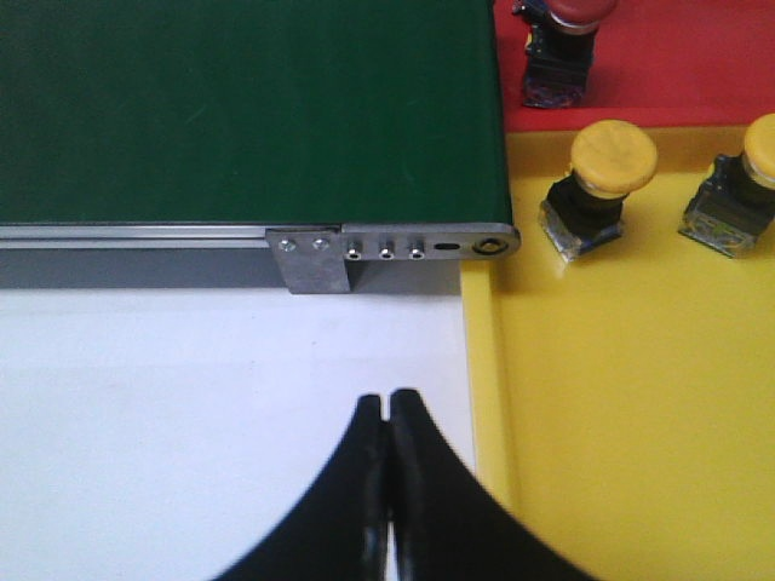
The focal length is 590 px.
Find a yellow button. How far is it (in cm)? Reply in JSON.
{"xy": [612, 151], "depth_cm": 27.1}
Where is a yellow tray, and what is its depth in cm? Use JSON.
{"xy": [623, 362], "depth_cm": 30.8}
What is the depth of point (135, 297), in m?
0.341
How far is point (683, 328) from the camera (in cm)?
31.4
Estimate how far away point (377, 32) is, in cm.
31.9
